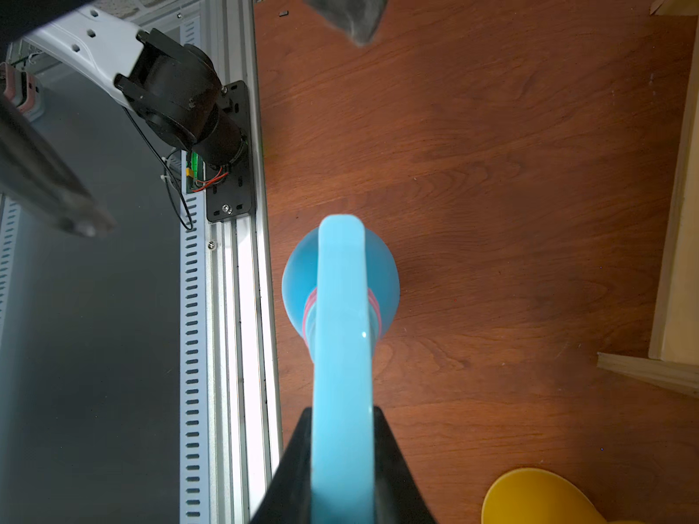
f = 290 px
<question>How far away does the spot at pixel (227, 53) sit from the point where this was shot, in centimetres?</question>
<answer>45.5 centimetres</answer>
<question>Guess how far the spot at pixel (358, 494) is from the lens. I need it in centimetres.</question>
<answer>6.2 centimetres</answer>
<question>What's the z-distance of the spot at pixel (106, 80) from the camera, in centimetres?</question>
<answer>26.5 centimetres</answer>
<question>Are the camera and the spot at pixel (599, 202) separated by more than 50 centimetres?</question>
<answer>no</answer>
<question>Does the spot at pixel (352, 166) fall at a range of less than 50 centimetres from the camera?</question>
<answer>yes</answer>
